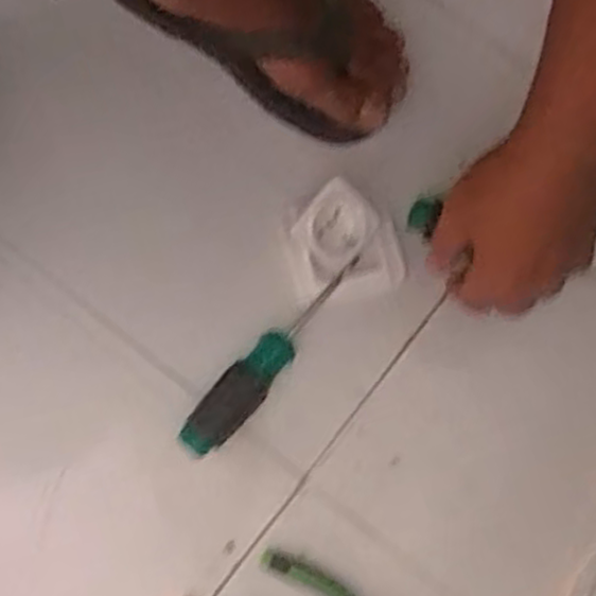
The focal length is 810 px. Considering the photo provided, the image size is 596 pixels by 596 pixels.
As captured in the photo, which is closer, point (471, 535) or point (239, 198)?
point (471, 535)

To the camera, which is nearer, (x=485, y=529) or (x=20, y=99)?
(x=485, y=529)

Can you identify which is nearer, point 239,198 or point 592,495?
point 592,495

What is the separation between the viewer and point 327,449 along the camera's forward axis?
1.792 ft

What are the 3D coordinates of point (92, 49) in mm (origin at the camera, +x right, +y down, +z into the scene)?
(-158, -189, 631)

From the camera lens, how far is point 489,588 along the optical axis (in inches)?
20.43

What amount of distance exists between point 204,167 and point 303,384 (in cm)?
18.2

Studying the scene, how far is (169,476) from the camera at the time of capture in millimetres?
533

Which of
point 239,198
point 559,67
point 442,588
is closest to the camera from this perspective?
point 559,67

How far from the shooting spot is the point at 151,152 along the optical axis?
613 mm

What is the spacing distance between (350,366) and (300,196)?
13.1 centimetres

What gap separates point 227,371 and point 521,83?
1.061ft

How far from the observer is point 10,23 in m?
0.624

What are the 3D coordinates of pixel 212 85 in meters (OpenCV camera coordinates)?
(-0.066, -0.160, 0.627)

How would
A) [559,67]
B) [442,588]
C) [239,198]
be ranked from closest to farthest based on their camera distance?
[559,67], [442,588], [239,198]

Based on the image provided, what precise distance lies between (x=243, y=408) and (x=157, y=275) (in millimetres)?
125

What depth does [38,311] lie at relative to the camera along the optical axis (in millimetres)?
564

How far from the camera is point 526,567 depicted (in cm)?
52.5

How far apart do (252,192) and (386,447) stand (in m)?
0.209

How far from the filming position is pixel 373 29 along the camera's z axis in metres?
0.613

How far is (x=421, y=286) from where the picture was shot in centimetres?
57.6

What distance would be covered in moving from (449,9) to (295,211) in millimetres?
215

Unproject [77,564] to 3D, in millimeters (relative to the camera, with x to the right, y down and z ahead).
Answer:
(-144, 175, 514)
